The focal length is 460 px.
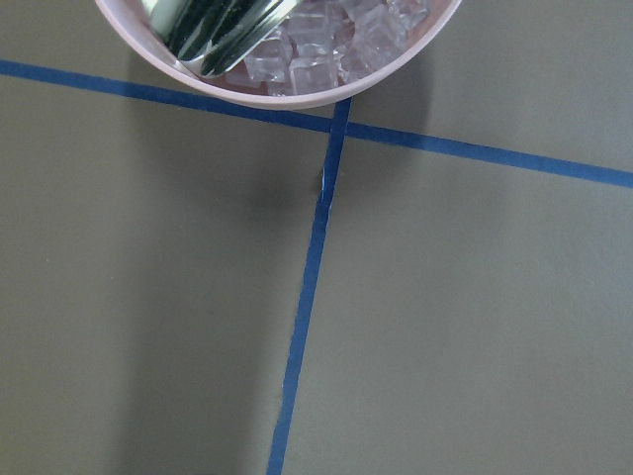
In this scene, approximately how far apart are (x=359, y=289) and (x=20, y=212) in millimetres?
238

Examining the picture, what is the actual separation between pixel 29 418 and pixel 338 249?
9.55 inches

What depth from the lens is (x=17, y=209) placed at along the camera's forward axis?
313 mm

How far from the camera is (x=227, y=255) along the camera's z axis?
1.019 ft

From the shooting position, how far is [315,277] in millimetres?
310

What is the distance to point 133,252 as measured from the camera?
12.27 inches

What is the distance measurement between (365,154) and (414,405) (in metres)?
0.17

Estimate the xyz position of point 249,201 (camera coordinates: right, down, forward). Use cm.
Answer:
(-4.6, -2.4, 31.0)

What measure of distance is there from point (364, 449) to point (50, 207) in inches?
10.63

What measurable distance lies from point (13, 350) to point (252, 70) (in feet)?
0.82

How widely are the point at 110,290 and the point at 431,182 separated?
0.756 feet

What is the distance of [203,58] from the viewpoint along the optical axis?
0.25m

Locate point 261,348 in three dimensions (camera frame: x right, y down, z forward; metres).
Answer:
(-0.038, 0.077, 0.311)

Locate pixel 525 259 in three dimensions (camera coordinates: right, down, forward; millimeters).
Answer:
(140, 16, 308)

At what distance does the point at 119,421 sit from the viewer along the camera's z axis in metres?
0.31

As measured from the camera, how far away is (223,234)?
0.31m

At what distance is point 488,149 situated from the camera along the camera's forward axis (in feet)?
1.01

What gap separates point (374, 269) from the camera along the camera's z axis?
30.9cm
